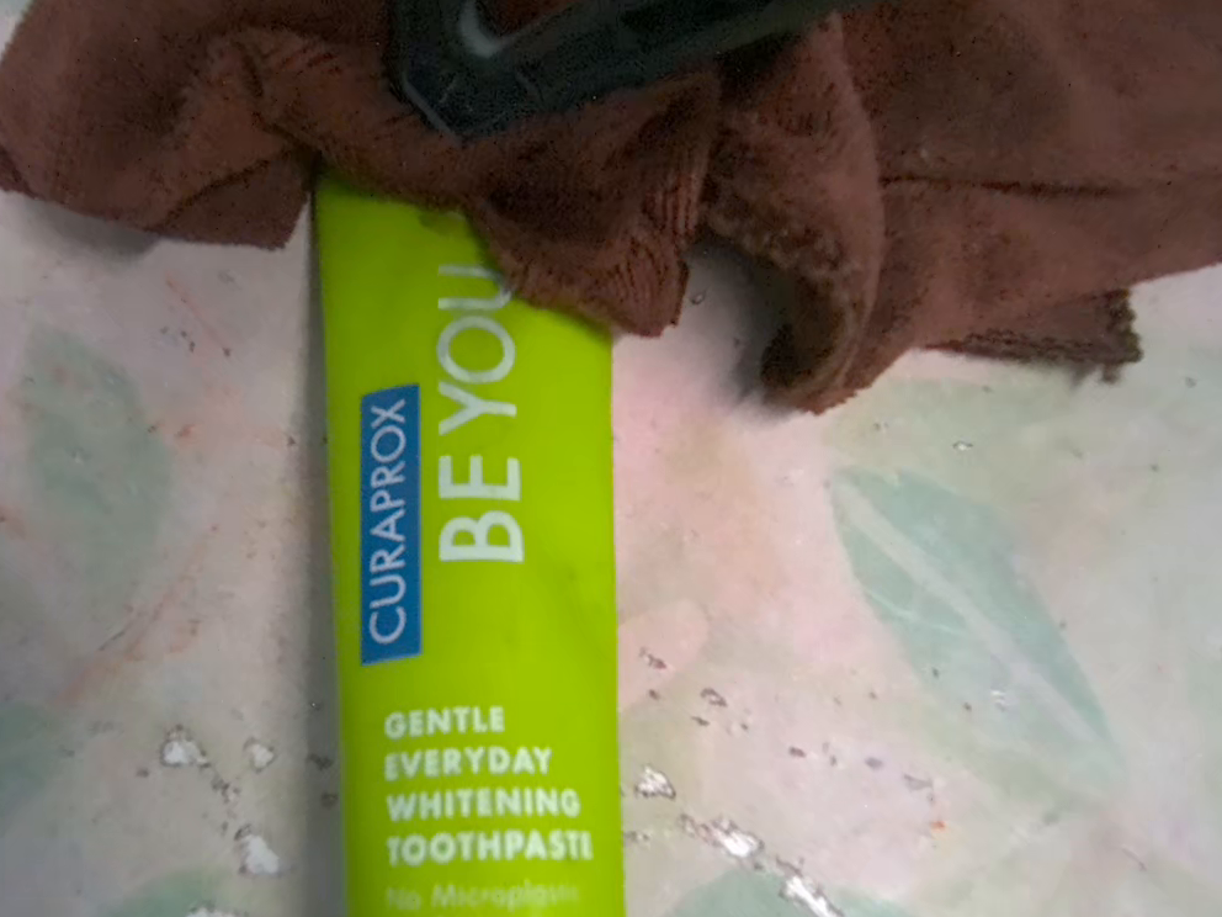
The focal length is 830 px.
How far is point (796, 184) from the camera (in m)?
0.095
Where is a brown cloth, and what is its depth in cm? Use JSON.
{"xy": [1079, 121], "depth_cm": 11.4}
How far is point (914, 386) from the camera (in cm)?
12.4
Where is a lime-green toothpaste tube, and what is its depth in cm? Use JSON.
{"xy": [472, 450], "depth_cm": 9.4}
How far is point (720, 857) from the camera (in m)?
0.107
